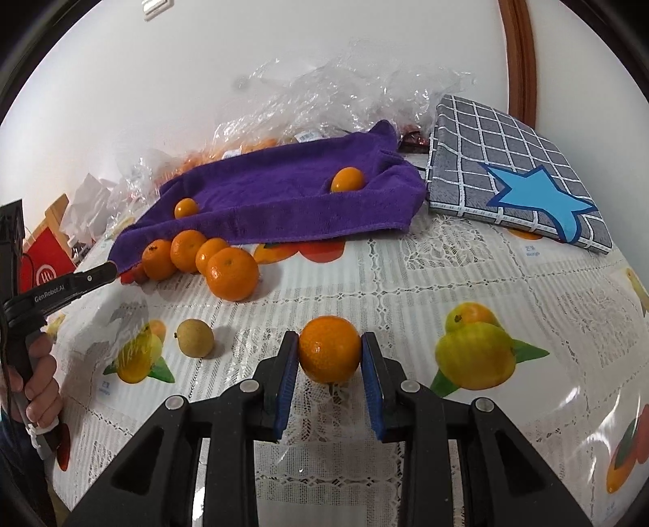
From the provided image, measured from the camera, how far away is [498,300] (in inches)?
5.77

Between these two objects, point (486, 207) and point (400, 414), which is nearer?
point (400, 414)

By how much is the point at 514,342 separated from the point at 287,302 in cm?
15.7

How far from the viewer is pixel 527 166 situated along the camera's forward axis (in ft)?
0.77

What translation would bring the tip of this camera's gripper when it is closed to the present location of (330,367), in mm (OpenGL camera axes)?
(-1, -3, 26)

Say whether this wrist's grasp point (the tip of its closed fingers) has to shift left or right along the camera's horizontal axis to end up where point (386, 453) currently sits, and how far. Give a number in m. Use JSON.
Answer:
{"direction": "right", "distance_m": 0.026}

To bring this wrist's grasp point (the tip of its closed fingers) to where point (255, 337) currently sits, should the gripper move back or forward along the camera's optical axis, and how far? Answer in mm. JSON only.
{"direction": "forward", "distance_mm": 28}

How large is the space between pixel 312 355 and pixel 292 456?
5.6cm

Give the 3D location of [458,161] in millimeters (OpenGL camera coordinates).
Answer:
(164, 145, -263)

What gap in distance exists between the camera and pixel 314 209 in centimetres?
20.3

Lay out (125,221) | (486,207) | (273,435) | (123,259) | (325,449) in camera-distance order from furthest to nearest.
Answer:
(125,221) > (123,259) > (486,207) > (325,449) > (273,435)

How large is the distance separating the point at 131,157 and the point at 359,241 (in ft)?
2.40

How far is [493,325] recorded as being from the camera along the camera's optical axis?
134 mm

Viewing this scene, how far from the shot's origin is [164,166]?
0.40 metres

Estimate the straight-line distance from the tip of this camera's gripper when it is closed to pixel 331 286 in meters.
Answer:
0.06

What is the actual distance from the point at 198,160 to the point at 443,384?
22.99 inches

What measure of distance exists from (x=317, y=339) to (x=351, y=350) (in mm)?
16

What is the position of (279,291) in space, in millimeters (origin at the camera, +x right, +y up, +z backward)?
(-37, -12, -184)

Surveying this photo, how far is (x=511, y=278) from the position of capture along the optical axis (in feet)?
0.51

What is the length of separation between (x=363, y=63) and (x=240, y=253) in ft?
1.07

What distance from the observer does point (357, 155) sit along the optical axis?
338mm

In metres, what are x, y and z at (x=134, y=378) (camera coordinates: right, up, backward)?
(-0.150, -0.079, -0.136)

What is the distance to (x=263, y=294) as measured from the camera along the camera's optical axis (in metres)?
0.18

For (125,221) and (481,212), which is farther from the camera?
(125,221)

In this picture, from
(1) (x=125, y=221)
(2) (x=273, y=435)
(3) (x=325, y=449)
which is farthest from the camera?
(1) (x=125, y=221)

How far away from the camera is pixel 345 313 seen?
0.16 m

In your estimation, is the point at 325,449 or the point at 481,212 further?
the point at 481,212
